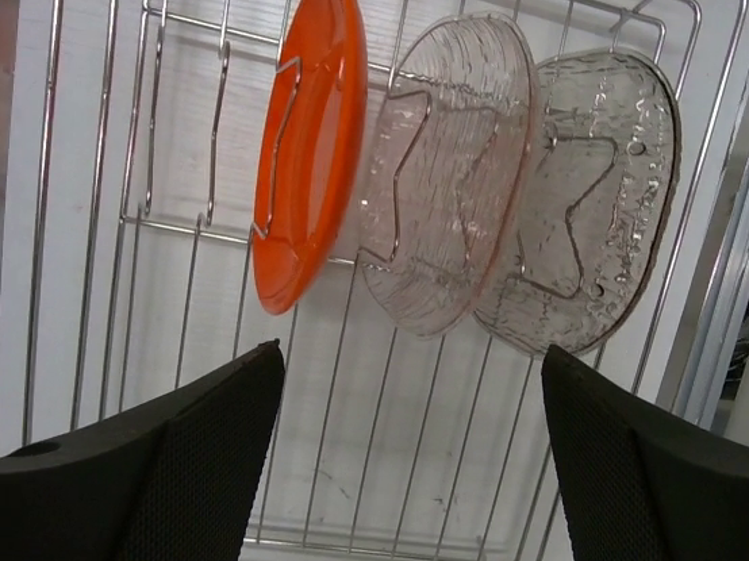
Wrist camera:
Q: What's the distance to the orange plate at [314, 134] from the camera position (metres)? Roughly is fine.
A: 0.20 m
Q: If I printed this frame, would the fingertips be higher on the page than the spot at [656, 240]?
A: No
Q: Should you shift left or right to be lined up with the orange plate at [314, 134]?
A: Left
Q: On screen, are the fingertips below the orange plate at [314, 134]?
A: Yes
